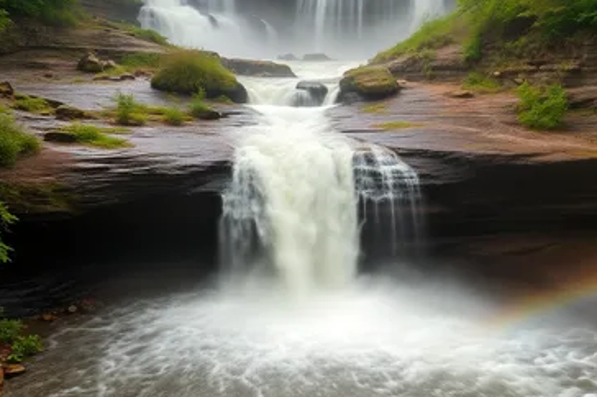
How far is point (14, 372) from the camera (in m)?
6.012
